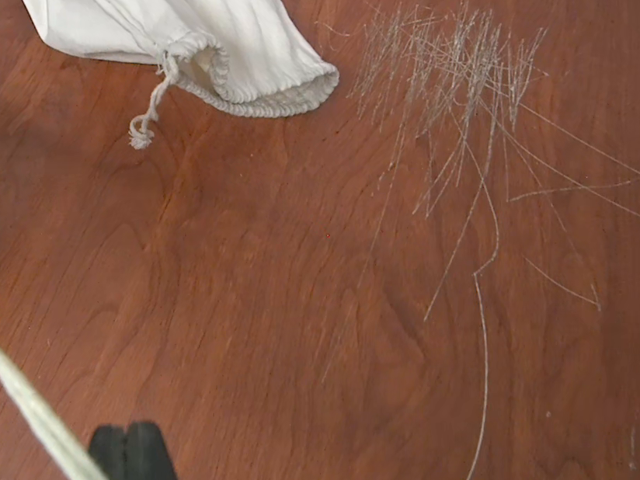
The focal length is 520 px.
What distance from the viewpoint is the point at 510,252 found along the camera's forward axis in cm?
38.2

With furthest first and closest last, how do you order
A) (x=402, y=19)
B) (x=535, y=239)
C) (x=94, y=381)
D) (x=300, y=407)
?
(x=402, y=19) → (x=535, y=239) → (x=300, y=407) → (x=94, y=381)

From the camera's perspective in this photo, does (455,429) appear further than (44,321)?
Yes

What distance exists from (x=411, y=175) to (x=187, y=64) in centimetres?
18.4

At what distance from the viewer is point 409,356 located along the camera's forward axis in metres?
0.339

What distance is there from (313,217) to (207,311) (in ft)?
0.297

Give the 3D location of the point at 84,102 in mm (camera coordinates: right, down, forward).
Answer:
(-164, -90, 339)

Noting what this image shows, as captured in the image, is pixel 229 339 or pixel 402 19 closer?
pixel 229 339

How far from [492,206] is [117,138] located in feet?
0.807

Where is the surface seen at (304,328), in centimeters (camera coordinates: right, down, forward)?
(-1.3, 4.7, 32.7)

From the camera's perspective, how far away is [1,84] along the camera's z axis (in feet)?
1.068

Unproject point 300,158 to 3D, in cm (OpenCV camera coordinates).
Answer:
(-1.4, -5.1, 36.8)

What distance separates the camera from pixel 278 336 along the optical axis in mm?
321

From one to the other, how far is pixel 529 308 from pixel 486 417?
0.222ft

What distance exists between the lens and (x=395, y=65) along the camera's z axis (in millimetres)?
419

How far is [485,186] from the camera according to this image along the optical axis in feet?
1.298

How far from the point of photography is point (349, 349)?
330 mm

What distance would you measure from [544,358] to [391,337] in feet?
0.267

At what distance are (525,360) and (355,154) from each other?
0.142 meters

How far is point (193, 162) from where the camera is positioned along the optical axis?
0.345 m

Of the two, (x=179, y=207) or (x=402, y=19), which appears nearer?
(x=179, y=207)

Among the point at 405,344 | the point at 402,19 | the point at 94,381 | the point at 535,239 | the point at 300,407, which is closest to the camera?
the point at 94,381

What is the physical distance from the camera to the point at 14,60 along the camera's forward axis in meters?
0.335
